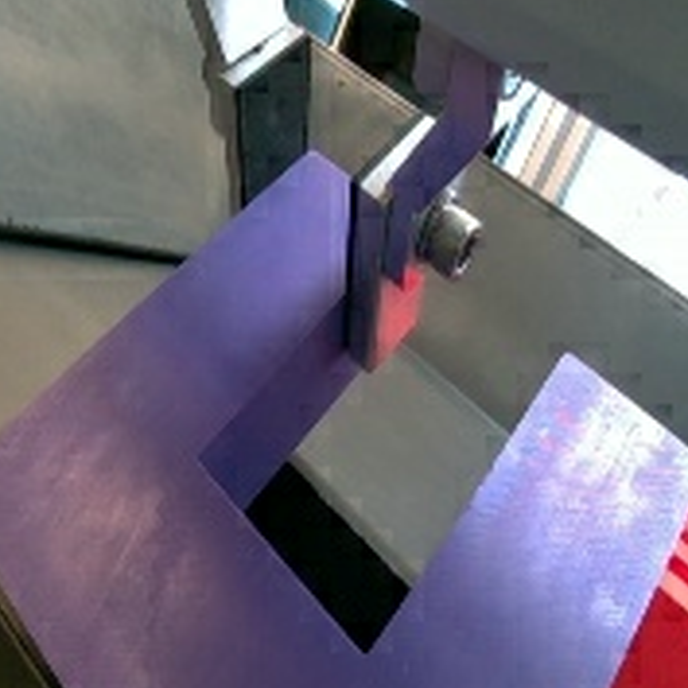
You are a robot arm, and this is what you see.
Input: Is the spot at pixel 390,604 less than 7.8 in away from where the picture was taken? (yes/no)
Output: Yes.
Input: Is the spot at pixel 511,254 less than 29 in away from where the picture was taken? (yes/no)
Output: Yes.
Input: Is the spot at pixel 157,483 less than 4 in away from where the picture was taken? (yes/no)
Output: No.
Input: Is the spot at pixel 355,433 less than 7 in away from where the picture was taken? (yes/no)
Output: No.
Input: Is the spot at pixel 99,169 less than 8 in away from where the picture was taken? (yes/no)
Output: No.
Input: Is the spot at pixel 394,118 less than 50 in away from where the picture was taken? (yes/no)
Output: Yes.
